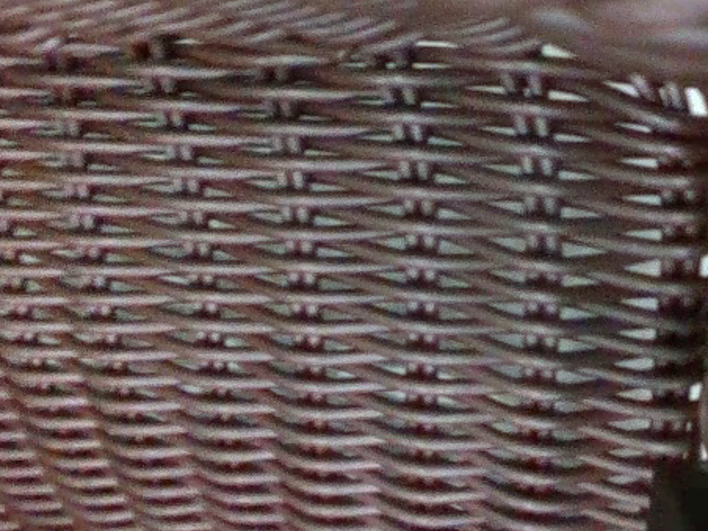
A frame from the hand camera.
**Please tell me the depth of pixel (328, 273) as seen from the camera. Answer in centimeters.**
Pixel (328, 273) sits about 17.6 centimeters away.

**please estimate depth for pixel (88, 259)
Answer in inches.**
Depth: 7.5 inches.

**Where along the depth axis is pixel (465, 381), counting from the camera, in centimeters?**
Looks like 17.2 centimeters.

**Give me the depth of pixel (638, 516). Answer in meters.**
About 0.170 meters.

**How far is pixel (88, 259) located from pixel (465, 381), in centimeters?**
~7.9 centimeters

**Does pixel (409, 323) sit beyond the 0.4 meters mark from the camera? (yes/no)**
No

